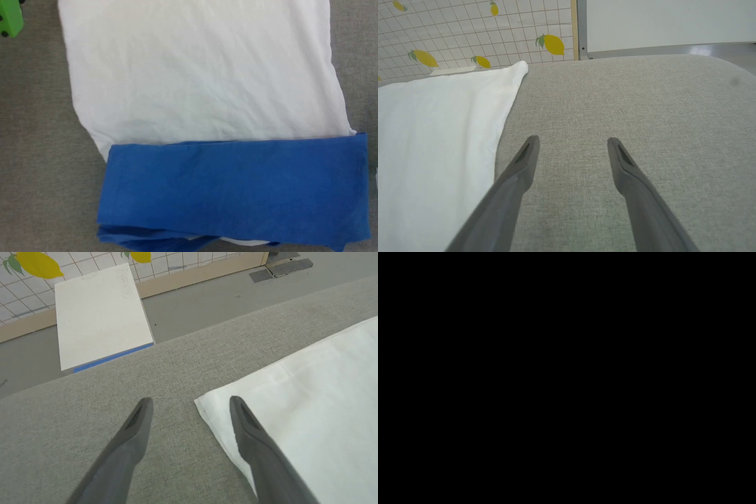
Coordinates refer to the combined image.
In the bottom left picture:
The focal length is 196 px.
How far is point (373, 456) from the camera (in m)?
0.141
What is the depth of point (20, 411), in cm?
19.0
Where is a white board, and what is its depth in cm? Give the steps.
Location: (102, 312)
Edge pixels: (57, 330), (141, 302)
Size in pixels = √((141 - 57)² + (330 - 302)²) = 89 px
Actual size ≈ 22.7 cm
Depth = focal length × actual size / size in pixels = 196 × 22.7 / 89 = 50.0 cm
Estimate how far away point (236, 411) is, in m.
0.097
